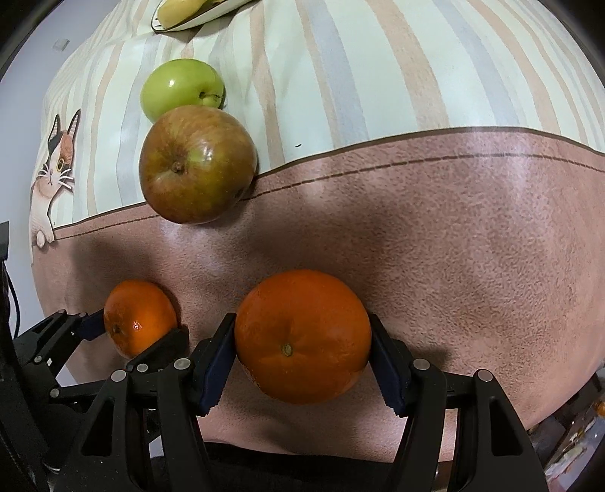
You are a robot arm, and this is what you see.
1. How far away from the viewer does the red-brown apple @ [197, 162] sit (millimeters)? No need to be exact. Format: JSON
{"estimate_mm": 90}
2. What's the depth to the point at [340, 254] (millimeters)? No need to be exact. Format: JSON
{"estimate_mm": 112}
3. Is distance camera to the green apple @ [181, 87] smaller than 50mm? Format: JSON
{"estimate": false}
4. Tell which is farther away: the point at [117, 318] or the point at [273, 328]. Format: JSON
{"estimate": "point at [117, 318]"}
5. Does the point at [295, 158] fall at a range of less than 47mm from the camera? Format: JSON
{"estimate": false}
6. Depth estimate for the point at [455, 196], please. (in millimeters) No need to be exact. Format: JSON
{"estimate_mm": 86}
7. Find out if the point at [252, 368] is farther than 140mm from the camera
Format: JSON
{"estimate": false}
8. What's the z-distance of the point at [422, 286] from the camera (millimeters)? No need to be exact. Format: JSON
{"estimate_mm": 99}
